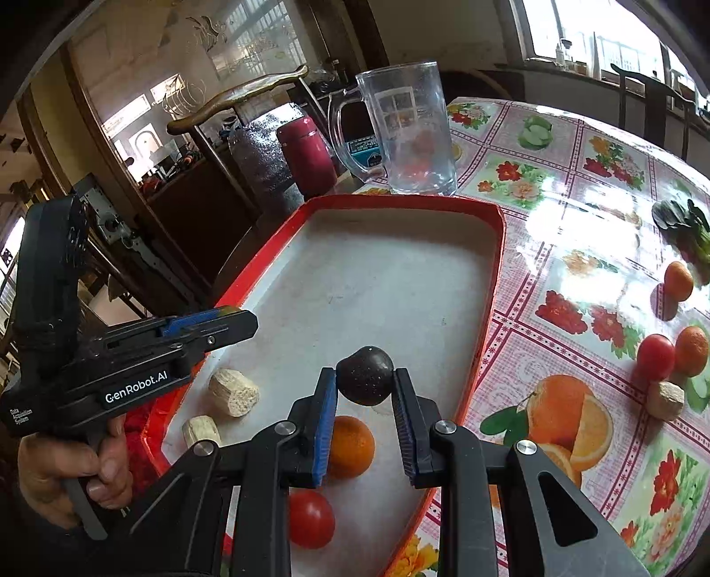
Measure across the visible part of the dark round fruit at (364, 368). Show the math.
Physical size: about 2.7 cm
Edge pixels: (364, 346), (364, 405)
Apparent size = 405 - 346 = 59 px
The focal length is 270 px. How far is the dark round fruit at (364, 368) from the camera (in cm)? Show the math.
Depth = focal length * physical size / apparent size = 270 * 2.7 / 59 = 12.4 cm
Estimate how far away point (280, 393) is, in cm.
18.0
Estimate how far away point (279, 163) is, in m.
0.60
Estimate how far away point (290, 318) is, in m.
0.22
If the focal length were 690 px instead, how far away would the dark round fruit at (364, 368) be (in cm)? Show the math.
Depth = focal length * physical size / apparent size = 690 * 2.7 / 59 = 31.6 cm
